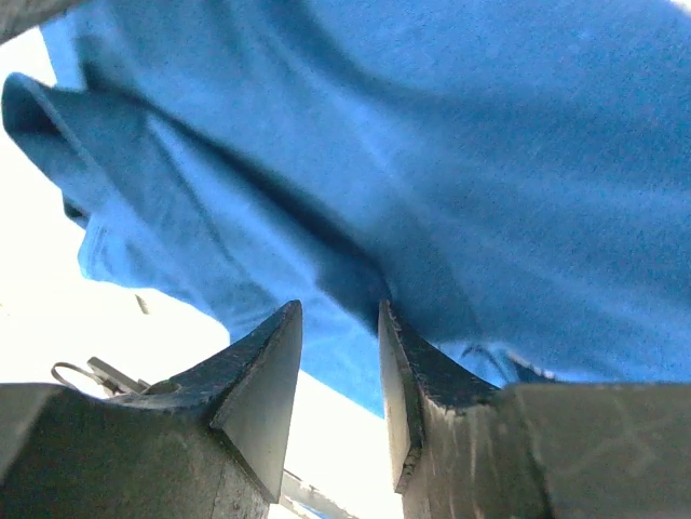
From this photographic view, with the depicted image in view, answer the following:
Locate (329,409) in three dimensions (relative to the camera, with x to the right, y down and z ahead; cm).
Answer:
(-1.6, 10.0, 27.8)

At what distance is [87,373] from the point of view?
0.551 metres

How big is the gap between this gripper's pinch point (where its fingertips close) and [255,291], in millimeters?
69

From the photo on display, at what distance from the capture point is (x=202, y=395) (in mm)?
68

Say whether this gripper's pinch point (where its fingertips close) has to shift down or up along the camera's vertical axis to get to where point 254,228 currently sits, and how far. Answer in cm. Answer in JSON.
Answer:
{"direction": "up", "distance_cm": 3.0}

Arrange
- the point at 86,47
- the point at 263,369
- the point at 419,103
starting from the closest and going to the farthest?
the point at 263,369 → the point at 419,103 → the point at 86,47

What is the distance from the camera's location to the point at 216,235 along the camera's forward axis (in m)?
0.194

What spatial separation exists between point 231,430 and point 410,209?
9.1 centimetres

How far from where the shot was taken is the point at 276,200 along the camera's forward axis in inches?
6.50

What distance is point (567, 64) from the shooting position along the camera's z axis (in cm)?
9.6

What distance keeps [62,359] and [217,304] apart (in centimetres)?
59.4

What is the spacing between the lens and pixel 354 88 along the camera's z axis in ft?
0.420

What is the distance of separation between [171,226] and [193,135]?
47 mm

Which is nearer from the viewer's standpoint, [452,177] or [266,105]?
[452,177]

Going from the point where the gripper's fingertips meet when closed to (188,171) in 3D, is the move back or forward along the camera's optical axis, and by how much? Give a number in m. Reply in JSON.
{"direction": "forward", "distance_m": 0.030}

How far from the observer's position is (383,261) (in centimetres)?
15.5

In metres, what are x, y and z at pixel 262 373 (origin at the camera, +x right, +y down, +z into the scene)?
(-0.020, 0.025, 0.093)

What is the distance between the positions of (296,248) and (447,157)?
0.220 feet

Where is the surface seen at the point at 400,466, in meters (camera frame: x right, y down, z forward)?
(0.009, 0.042, 0.085)

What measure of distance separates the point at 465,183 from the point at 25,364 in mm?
813

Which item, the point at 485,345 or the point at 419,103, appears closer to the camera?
the point at 419,103

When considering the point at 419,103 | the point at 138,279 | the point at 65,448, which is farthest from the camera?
the point at 138,279

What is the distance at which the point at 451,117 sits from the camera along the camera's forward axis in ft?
0.380

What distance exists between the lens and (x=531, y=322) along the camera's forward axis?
5.42 inches

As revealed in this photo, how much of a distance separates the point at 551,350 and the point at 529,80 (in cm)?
8.3

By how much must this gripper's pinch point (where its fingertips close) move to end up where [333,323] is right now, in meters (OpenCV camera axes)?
(-0.004, 0.010, 0.032)

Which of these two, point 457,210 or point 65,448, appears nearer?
point 65,448
